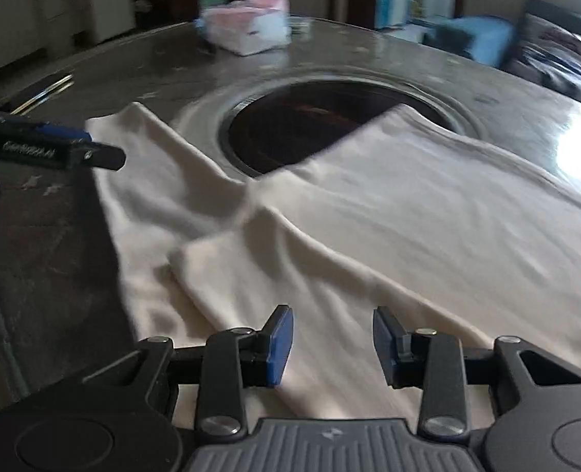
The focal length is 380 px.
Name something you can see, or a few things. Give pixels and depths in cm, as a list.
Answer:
- blue stool (476, 36): 115.0 cm
- dark circular inset (311, 123): 36.4 cm
- cream garment (383, 226): 24.3 cm
- tissue pack (249, 20): 49.7 cm
- grey round table (49, 237): 25.3 cm

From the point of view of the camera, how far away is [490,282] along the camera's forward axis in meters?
0.202

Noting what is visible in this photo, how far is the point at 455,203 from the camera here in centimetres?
25.7

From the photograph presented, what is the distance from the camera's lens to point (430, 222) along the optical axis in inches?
9.60

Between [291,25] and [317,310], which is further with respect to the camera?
[291,25]

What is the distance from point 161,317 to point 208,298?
2.8 cm

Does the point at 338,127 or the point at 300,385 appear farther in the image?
the point at 338,127

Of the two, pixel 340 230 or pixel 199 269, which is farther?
pixel 340 230

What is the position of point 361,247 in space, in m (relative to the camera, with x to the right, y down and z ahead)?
(0.043, 0.007, 0.230)

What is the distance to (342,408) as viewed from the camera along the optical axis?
157mm

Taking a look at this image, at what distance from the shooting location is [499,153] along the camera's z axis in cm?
30.4

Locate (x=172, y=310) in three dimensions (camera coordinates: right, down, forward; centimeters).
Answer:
(-6.2, 3.9, 19.0)

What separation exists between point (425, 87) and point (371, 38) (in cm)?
24.1

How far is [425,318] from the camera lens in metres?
0.182

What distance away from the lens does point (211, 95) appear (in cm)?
42.2

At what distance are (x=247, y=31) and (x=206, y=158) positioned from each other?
31.7 cm

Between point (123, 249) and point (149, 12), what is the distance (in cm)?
464.6

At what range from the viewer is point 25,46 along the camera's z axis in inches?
125.91
